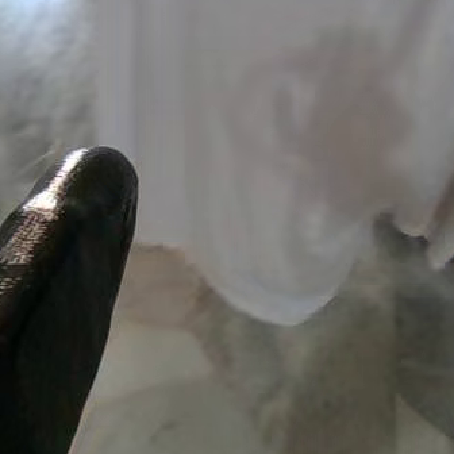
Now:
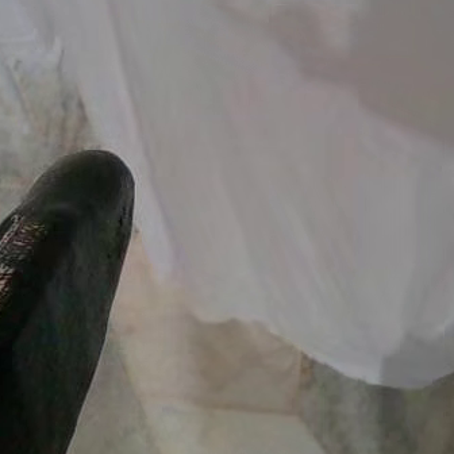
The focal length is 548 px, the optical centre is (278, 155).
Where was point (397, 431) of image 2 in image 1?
[269, 348]
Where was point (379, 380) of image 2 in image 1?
[259, 300]
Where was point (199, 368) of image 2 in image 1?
hidden
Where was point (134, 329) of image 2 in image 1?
hidden
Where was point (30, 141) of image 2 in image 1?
out of view
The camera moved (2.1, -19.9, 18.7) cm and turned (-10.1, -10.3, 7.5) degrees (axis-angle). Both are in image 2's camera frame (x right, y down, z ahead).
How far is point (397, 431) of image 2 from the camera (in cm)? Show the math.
In image 1: (269, 348)
Lens distortion: small
Without the rotation = (269, 348) rotated by (10.1, 10.3, -7.5) degrees = (385, 240)
Disparity in y = 240 - 431 = -191 px
Pixels from centre = 240 - 155 = 85 px
Depth = (focal length * move down - pixels from centre * move ahead) / disparity = (548 * (-19.9) - 85 * 18.7) / (-191) = (-10905.2 - 1589.5) / (-191) = -12494.7 / (-191) = 65.4 cm
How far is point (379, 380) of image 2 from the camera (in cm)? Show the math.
In image 1: (259, 300)
Lens distortion: small
Without the rotation = (259, 300) rotated by (10.1, 10.3, -7.5) degrees = (370, 196)
Disparity in y = 196 - 380 = -184 px
Pixels from centre = 196 - 155 = 41 px
Depth = (focal length * move down - pixels from centre * move ahead) / disparity = (548 * (-19.9) - 41 * 18.7) / (-184) = (-10905.2 - 766.7) / (-184) = -11671.9 / (-184) = 63.4 cm
